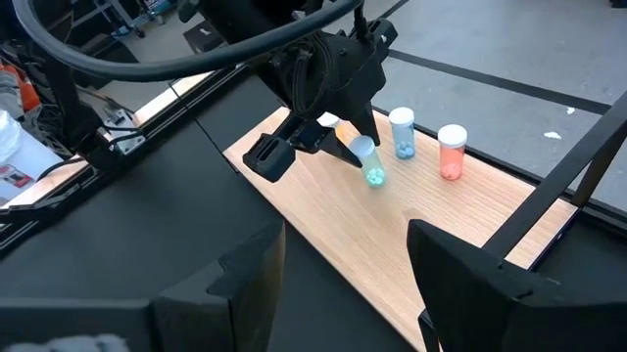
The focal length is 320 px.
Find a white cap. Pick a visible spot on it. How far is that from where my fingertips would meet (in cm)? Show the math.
Where the fingertips would meet: pixel (345, 231), depth ≈ 10.9 cm
White cap: pixel (452, 133), depth ≈ 31.0 cm
Forward = object depth - fingertip depth = 31.0 - 10.9 = 20.1 cm
Right of the fingertips ≈ 12.4 cm
Down from the fingertips ≈ -6.2 cm
Distance = sqrt(forward^2 + right^2 + down^2) = sqrt(20.1^2 + 12.4^2 + (-6.2)^2) = 24.4 cm
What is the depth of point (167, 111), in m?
0.688
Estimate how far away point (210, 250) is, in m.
0.442
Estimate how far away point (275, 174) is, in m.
0.263
